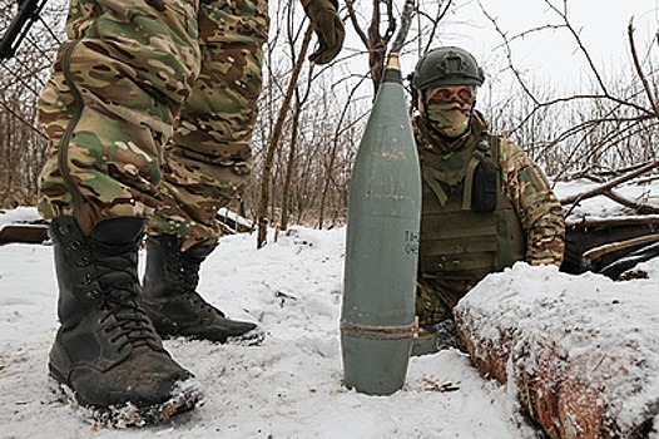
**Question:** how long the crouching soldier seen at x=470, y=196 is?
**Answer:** Around 1.07 m long.

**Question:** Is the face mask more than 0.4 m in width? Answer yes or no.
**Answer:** No

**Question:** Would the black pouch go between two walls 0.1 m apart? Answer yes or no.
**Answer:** Yes

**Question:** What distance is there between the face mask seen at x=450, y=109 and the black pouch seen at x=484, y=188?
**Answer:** Looks like 0.31 m.

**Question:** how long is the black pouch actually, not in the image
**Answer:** Probably 0.18 m.

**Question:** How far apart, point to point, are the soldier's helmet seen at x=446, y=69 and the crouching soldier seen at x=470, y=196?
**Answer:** Approximately 0.46 m.

